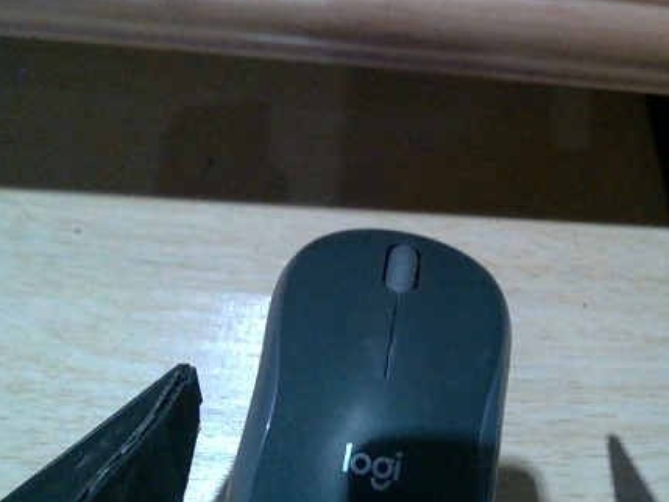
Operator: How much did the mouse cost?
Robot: Can't tell from the photo.
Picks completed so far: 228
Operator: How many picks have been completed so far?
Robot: 228 picks
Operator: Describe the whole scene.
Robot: A dark computer mouse sits on a light wood-grain surface, near the bottom of the view. Behind it is a darker brown band, and a rounded reddish-brown edge runs across the top. Dark pointed shapes, likely the gripper's fingers, reach in from the lower left and lower right.
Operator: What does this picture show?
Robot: It shows a dark Logitech-style computer mouse with a "logi" logo on a pale wood-grain surface, with dark gripper fingers at the bottom edge.
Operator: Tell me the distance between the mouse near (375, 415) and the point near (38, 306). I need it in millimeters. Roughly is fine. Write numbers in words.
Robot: One hundred millimetres.
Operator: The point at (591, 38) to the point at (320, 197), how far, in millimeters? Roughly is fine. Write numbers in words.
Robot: Ninety-four millimetres.
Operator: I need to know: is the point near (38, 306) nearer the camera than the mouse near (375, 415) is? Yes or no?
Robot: No.
